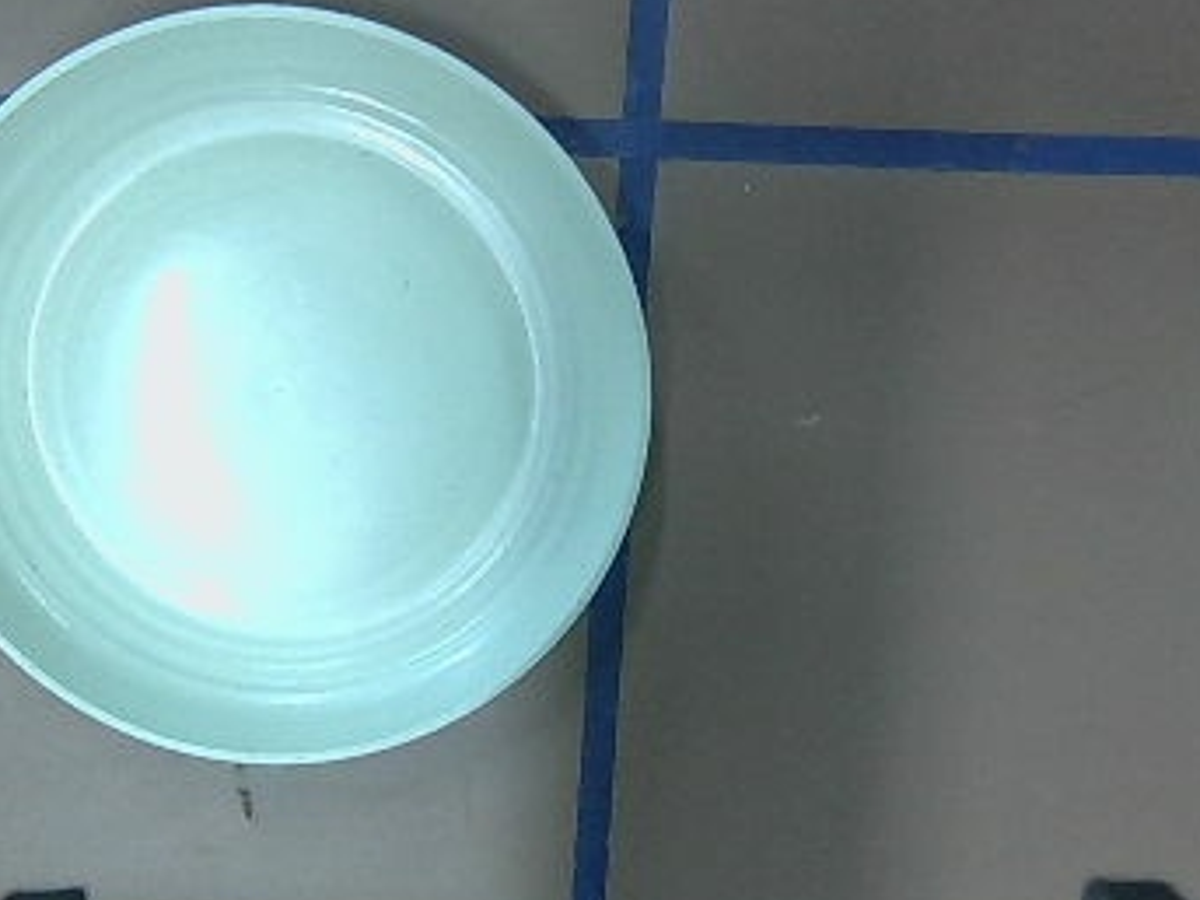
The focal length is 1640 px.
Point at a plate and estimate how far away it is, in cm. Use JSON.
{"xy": [271, 337], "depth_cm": 44.1}
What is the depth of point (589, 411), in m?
0.433
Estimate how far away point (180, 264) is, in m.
0.436
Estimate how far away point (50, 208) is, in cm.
42.7
